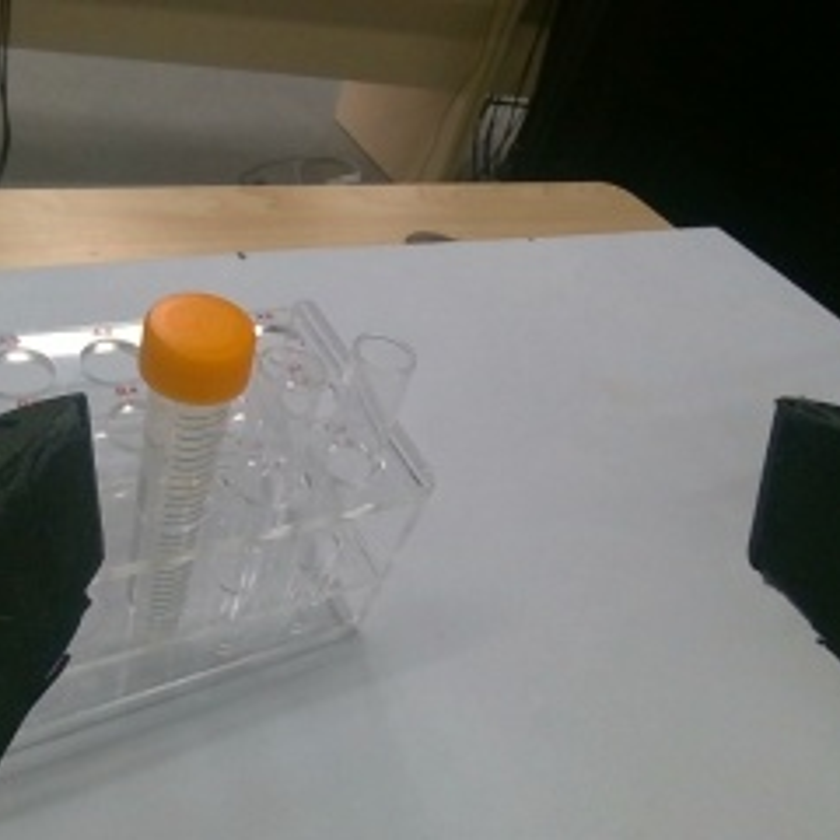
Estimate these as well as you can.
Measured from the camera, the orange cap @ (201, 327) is 138 mm away.
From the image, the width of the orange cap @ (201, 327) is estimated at 20 mm.
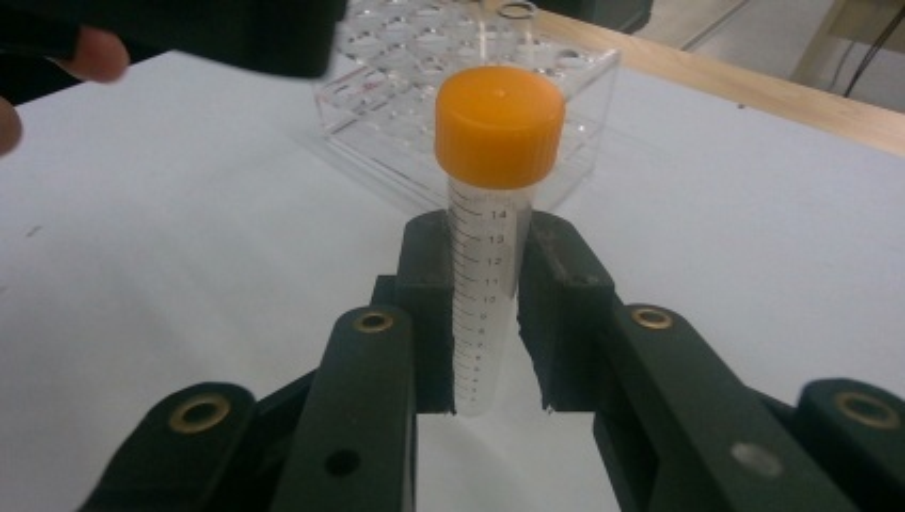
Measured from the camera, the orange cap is 67 mm away.
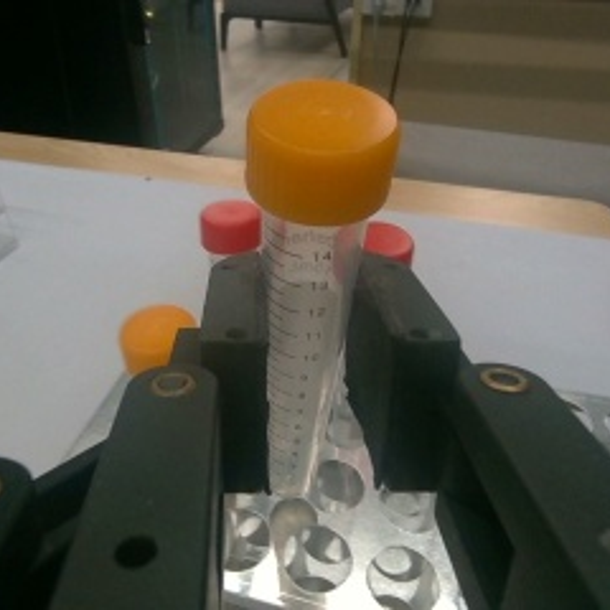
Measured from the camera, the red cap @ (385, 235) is 164 mm away.
